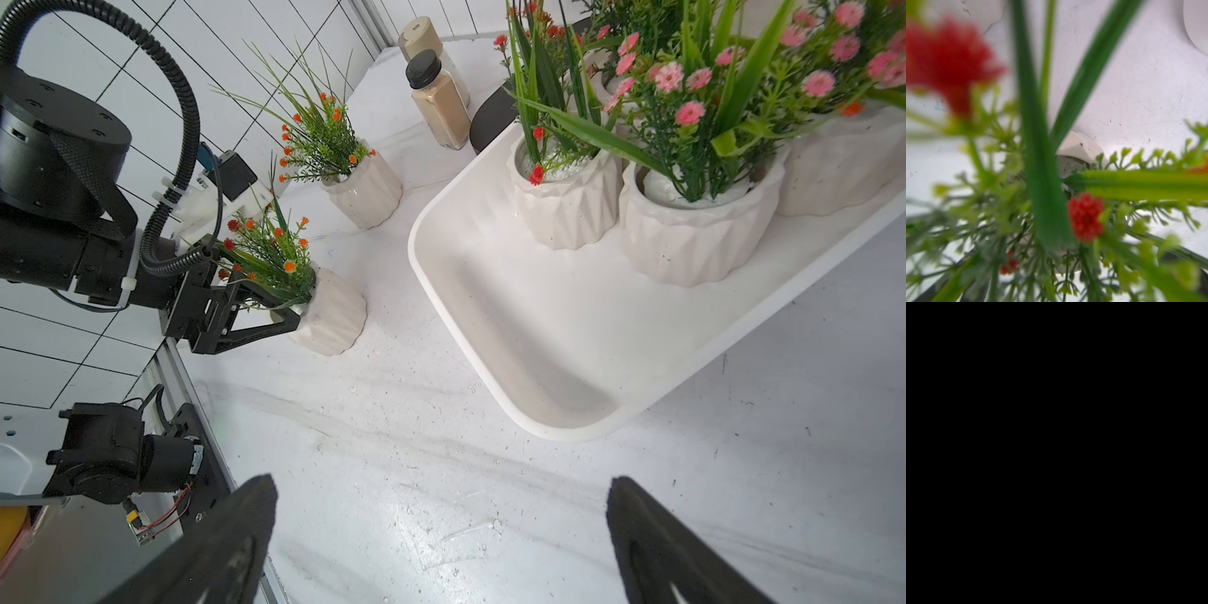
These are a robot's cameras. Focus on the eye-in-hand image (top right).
Say which is more distant from the camera: the spot at [987, 285] or the spot at [917, 106].

The spot at [917, 106].

Guess how far the spot at [979, 291] is from the lens. Roughly is fine. Spell it out.

Eight centimetres.

In this picture, how far from the camera is the spot at [1178, 276]? Roughly is fine. Spell it out.

Six centimetres.

From the camera's point of view, which is nearer: the spot at [964, 283] or the spot at [1145, 51]?

The spot at [964, 283].

How far is the spot at [912, 133] from me, looking through this camera? Roughly is fine. Spell it out.

Seventeen centimetres.

Any idea how far the spot at [1178, 276] is from the spot at [917, 106]? Roughly is fine. Spell it out.

Twenty-two centimetres.

How much distance lies between the spot at [1145, 51] and the spot at [912, 133], point to point? Roughly is fine. Spell it out.

Twenty-three centimetres.

